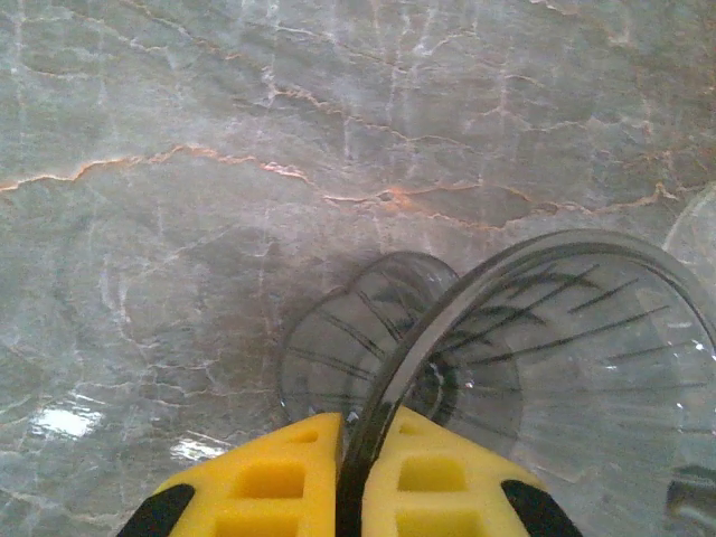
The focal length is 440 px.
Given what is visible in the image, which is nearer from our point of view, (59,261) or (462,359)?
(59,261)

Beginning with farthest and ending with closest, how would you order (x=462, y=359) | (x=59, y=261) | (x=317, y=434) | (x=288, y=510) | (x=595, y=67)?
(x=595, y=67), (x=462, y=359), (x=59, y=261), (x=317, y=434), (x=288, y=510)

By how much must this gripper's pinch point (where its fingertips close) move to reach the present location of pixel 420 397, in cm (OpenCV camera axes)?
(2.3, 1.2, 6.6)

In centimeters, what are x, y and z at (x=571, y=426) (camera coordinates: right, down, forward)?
(8.4, 6.0, 16.8)

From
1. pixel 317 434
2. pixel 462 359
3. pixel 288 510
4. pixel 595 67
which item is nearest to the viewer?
pixel 288 510

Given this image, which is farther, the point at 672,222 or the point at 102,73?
the point at 672,222

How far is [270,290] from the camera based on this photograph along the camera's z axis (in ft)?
0.50

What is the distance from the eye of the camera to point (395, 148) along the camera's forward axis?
162 mm

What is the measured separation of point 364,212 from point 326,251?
0.02 meters

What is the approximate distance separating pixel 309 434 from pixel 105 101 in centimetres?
12.4

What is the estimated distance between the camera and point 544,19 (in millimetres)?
176

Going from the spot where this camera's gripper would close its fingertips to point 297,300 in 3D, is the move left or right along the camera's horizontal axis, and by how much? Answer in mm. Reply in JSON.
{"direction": "left", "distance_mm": 21}

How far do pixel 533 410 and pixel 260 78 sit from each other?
0.516 feet

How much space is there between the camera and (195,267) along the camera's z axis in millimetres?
146

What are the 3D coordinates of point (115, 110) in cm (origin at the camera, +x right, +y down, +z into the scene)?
(-7.5, -5.1, 13.9)

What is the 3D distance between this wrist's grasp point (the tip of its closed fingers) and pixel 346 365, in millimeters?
67

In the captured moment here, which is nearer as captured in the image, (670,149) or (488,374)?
(488,374)

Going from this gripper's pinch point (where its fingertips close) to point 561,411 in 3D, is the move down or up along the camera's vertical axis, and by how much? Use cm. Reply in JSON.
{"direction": "down", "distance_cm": 1.9}

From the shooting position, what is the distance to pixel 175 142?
5.64 inches

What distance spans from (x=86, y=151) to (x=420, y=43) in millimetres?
122

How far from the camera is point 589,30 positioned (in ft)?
0.60

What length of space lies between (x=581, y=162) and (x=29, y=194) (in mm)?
202

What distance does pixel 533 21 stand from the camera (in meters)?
0.17

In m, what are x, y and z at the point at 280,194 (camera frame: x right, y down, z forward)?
(-0.025, -0.026, 0.152)

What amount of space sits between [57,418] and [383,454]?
12.0cm

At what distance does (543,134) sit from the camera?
0.584ft

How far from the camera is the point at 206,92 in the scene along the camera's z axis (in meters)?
0.14
